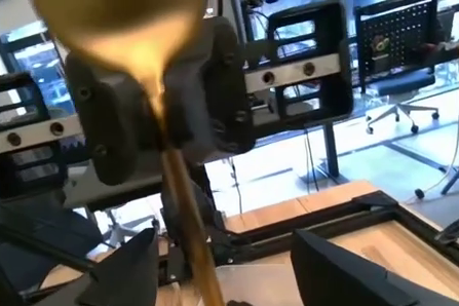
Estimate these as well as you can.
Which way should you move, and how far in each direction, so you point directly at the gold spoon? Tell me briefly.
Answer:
Move the gripper 1.1 in left and 2.4 in up.
